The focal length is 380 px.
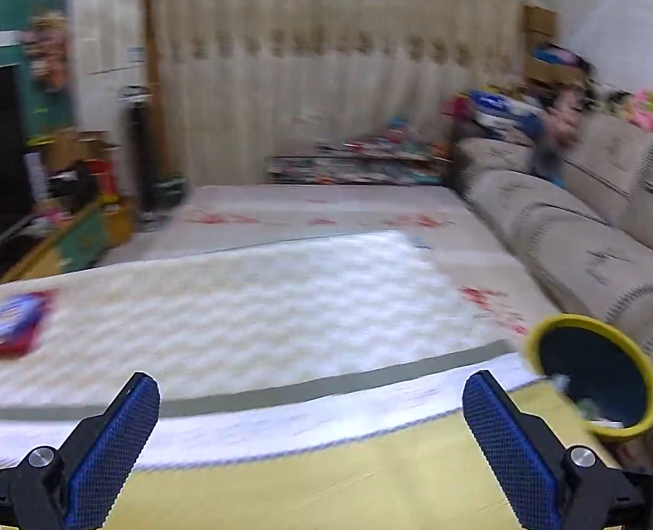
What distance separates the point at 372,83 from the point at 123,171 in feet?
6.169

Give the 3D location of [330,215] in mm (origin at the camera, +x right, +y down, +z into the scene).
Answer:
(24, -268, 2020)

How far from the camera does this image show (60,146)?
1550 millimetres

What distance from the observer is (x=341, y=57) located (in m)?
2.470

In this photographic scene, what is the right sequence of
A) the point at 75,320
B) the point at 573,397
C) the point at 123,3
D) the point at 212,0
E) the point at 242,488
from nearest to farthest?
the point at 242,488 < the point at 75,320 < the point at 573,397 < the point at 123,3 < the point at 212,0

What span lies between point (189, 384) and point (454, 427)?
0.766ft

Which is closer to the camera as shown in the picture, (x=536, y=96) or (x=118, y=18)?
(x=118, y=18)

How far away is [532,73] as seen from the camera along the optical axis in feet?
7.071

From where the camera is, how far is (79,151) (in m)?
1.724

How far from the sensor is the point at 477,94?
7.053 feet

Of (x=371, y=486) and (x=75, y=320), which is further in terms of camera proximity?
(x=75, y=320)

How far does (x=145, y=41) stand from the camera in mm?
2111

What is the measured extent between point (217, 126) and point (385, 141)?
1.250m

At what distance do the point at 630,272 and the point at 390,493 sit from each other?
1.224 m

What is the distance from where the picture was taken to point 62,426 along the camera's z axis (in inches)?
9.75

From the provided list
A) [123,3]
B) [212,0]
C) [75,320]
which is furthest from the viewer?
[212,0]

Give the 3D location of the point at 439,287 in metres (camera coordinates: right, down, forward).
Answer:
(0.139, 0.027, 0.447)

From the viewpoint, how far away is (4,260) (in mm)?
1147

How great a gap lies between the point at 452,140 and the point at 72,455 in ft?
9.080

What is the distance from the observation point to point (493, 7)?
2.190 meters

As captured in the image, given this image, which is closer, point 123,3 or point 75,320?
point 75,320

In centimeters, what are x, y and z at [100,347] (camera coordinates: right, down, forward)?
(-23.9, 8.7, 34.0)

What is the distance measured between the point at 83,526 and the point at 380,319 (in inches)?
14.57
